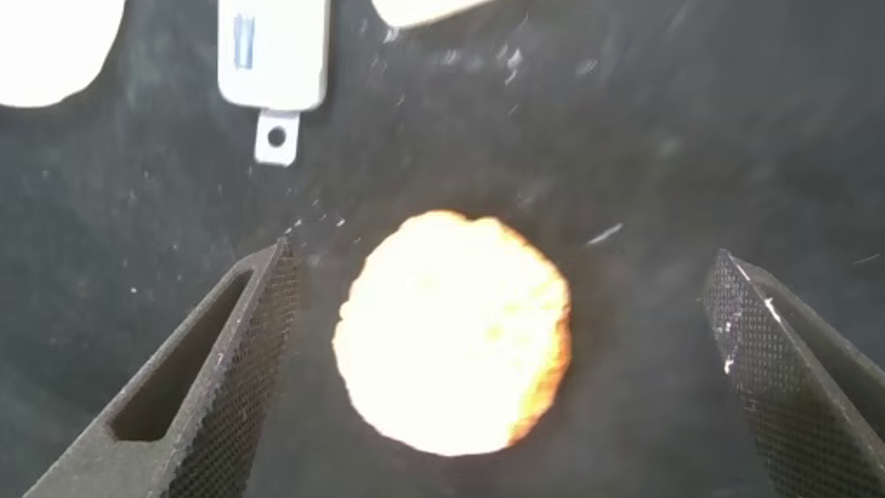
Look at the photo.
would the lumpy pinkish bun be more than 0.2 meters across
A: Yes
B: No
B
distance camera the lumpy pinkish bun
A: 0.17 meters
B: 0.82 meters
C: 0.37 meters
A
